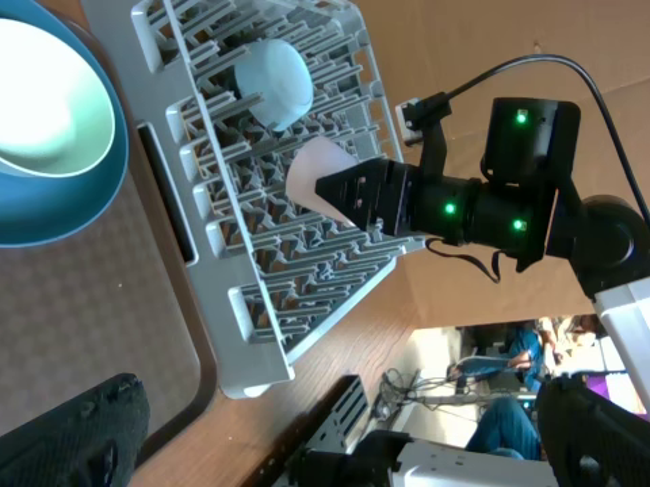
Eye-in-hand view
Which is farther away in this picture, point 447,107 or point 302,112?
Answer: The farther one is point 302,112.
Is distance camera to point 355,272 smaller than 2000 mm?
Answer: Yes.
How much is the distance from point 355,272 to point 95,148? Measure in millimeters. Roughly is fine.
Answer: It comes to 467 mm.
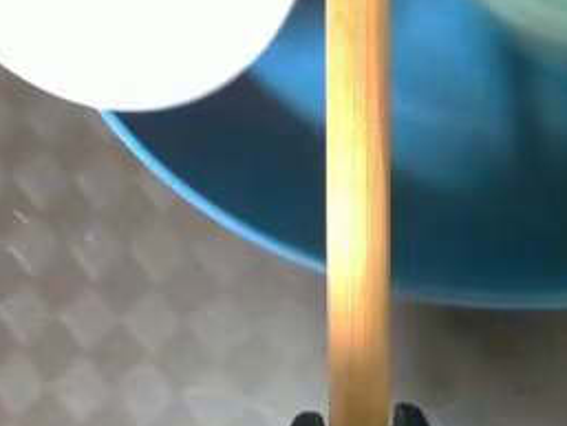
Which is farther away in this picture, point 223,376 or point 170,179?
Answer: The farther one is point 223,376.
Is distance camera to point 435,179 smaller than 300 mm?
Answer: Yes.
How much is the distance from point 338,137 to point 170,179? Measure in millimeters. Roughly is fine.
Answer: It comes to 57 mm.
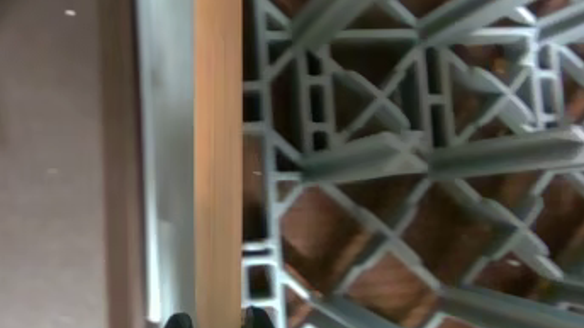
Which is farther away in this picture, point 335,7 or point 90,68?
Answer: The farther one is point 90,68.
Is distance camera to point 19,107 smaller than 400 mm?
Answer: Yes.
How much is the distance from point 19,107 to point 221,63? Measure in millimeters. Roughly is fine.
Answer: It comes to 158 mm.
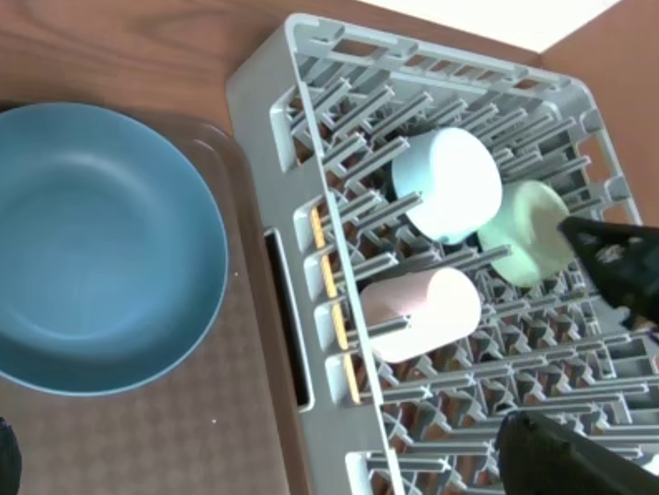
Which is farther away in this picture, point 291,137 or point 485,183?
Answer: The farther one is point 485,183.
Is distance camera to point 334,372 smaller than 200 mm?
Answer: No.
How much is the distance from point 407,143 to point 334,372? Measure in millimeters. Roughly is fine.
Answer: It comes to 230 mm.
